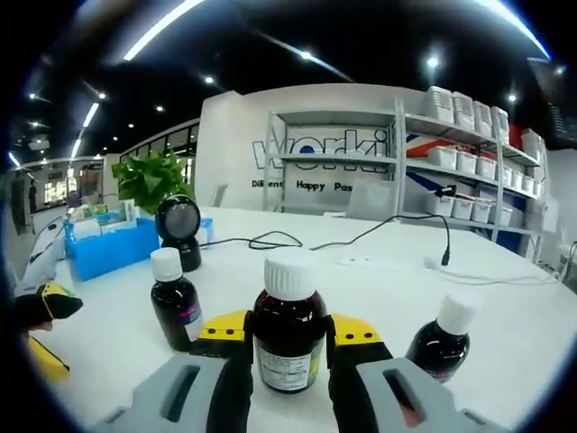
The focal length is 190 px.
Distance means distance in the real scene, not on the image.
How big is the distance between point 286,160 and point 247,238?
7.125 feet

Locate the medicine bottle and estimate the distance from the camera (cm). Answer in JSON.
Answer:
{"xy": [288, 336], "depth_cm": 8.8}

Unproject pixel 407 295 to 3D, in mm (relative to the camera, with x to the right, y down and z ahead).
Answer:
(174, 114, 248)

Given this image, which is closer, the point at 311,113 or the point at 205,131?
the point at 311,113

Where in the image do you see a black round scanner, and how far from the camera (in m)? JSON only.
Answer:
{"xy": [178, 230], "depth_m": 0.292}

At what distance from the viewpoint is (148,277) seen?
0.25 meters

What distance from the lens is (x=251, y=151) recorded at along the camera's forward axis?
9.212 ft

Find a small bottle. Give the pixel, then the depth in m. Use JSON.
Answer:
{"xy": [174, 302], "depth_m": 0.126}

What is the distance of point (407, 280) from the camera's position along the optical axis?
295 mm

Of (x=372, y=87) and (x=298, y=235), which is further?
(x=372, y=87)

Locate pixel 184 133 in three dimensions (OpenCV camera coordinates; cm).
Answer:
(-263.9, -212.4, 359.4)

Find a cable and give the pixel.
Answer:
(352,241)

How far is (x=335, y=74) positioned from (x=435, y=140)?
170.4cm

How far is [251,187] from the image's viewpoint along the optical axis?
114.68 inches

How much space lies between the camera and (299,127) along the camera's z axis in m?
2.52

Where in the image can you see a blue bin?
[104, 248]

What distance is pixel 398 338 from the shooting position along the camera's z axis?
0.16m

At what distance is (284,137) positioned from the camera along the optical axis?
8.500ft

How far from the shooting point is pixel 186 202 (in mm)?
304

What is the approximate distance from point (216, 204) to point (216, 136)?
143.7 centimetres

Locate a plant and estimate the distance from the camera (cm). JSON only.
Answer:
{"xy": [149, 179], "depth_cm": 47.9}

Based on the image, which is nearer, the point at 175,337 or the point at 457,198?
the point at 175,337

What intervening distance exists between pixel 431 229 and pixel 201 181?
3288mm
